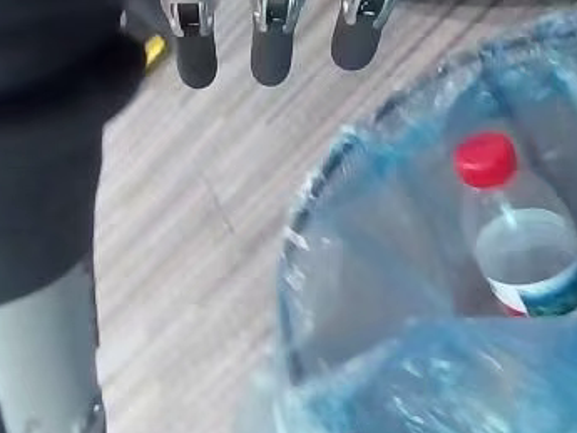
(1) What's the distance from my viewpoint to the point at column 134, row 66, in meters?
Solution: around 0.058 m
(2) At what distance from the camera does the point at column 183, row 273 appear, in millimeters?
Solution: around 821 mm
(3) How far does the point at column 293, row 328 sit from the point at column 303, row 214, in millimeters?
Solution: around 65 mm
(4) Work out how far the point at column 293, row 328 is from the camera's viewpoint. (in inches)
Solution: around 10.4 in
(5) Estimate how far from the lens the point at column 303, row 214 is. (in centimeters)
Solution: around 29.2 cm
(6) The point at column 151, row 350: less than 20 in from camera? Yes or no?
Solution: no
